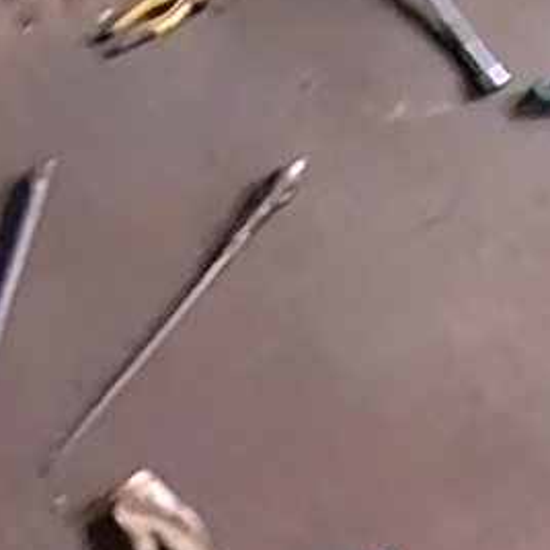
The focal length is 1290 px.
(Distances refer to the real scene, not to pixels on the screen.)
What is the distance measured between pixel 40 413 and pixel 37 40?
492 mm

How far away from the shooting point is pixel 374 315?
57.43 inches

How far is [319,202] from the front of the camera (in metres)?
1.483

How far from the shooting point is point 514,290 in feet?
4.827

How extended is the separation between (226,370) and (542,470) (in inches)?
13.60

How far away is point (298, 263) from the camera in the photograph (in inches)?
57.38

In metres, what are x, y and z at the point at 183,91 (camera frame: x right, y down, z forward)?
(-0.108, -0.218, 1.522)

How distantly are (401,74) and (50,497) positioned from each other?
0.633m

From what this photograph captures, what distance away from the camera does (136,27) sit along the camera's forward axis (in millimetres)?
1568

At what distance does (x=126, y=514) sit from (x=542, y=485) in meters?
0.437

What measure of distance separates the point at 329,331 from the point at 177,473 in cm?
22.6

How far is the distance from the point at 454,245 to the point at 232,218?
0.826 ft

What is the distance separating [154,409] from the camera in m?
1.395

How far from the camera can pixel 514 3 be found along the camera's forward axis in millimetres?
1612

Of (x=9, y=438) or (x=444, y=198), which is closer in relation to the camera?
(x=9, y=438)

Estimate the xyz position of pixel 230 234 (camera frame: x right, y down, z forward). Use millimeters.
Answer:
(-50, -45, 1452)

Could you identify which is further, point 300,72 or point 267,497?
point 300,72

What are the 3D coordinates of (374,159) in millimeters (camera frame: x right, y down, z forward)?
(114, -134, 1501)

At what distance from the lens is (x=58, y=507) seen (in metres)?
1.348

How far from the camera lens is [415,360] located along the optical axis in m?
1.449

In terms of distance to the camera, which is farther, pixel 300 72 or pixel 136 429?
pixel 300 72
